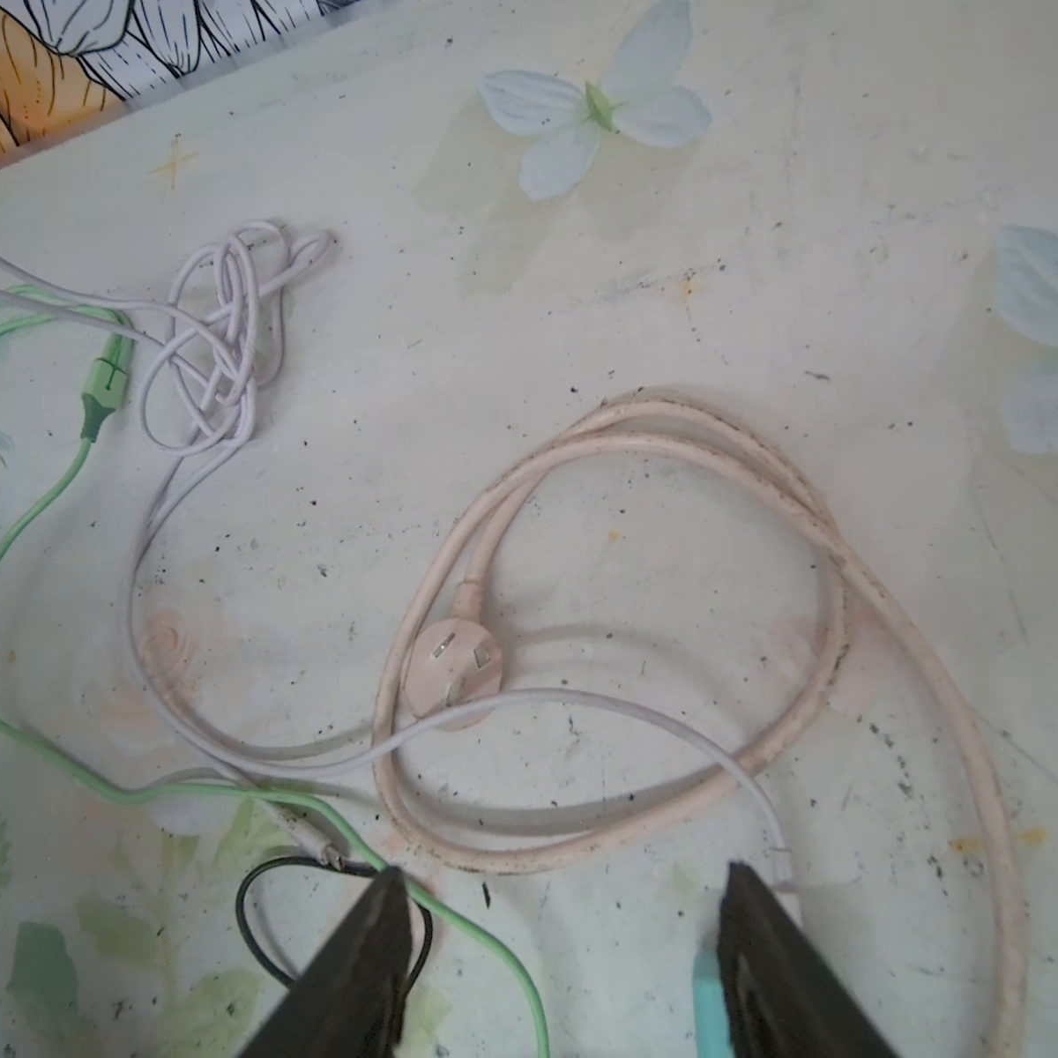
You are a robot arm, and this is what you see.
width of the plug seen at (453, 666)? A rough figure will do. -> I'd estimate 0.03 m.
